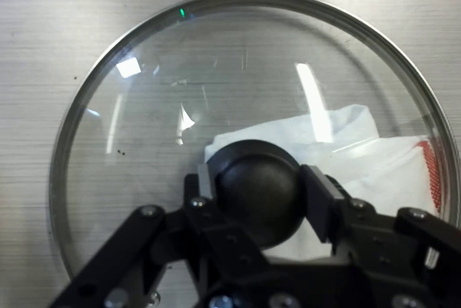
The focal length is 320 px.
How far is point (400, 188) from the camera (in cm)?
19.7
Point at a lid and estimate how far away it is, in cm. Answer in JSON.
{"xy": [251, 64], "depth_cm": 21.8}
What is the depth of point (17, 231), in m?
0.219
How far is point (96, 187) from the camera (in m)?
0.218
